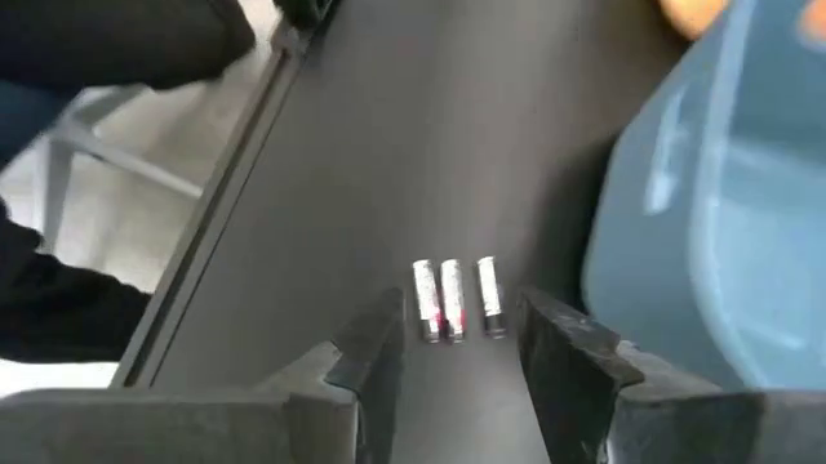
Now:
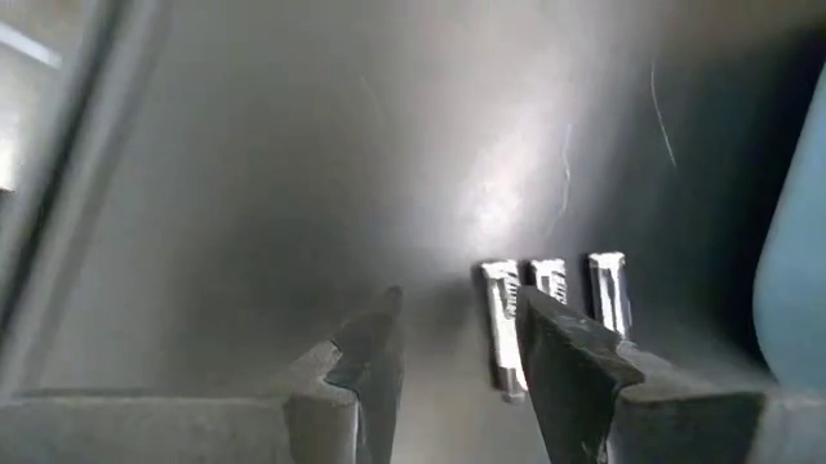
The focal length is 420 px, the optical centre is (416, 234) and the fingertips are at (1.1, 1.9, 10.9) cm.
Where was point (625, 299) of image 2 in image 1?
[497, 283]
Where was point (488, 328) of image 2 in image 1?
[415, 298]
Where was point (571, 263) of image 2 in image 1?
[465, 263]
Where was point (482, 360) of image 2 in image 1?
[412, 319]
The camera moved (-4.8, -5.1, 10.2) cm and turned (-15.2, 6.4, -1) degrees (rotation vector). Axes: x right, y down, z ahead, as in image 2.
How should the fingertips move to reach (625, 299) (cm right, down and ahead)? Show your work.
Same point in image 1: (497, 283)
Lens distortion: small
Corrected for the turn = (497, 283) rotated by (15.2, -6.4, 1) degrees = (449, 172)
Shift in x = 449 - 625 = -176 px
Pixels from centre = 449 - 416 = 33 px
Depth = (focal length × move right - pixels from centre × move ahead) / shift = (420 × (-4.8) - 33 × 10.2) / (-176) = (-2016 - 336.6) / (-176) = -2352.6 / (-176) = 13.4 cm
Right of the camera = (x - centre x) × depth / focal length = (625 - 416) × 13.4 / 420 = 6.7 cm
Down from the camera = (y - centre y) × depth / focal length = (299 - 234) × 13.4 / 420 = 2.1 cm
From the fingertips = (right, down, depth) - fingertips = (6.7, 2.1, 13.4) - (1.1, 1.9, 10.9) = (5.6, 0.2, 2.5) cm
Between the fingers? no
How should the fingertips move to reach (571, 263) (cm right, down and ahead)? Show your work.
Same point in image 1: (465, 263)
Lens distortion: small
Corrected for the turn = (465, 263) rotated by (15.2, -6.4, 1) degrees = (418, 151)
Shift in x = 418 - 571 = -153 px
Pixels from centre = 418 - 416 = 2 px
Depth = (focal length × move right - pixels from centre × move ahead) / shift = (420 × (-4.8) - 2 × 10.2) / (-153) = (-2016 - 20.4) / (-153) = -2036.4 / (-153) = 13.3 cm
Right of the camera = (x - centre x) × depth / focal length = (571 - 416) × 13.3 / 420 = 4.9 cm
Down from the camera = (y - centre y) × depth / focal length = (263 - 234) × 13.3 / 420 = 0.9 cm
From the fingertips = (right, down, depth) - fingertips = (4.9, 0.9, 13.3) - (1.1, 1.9, 10.9) = (3.8, -1.0, 2.4) cm
Between the fingers? no
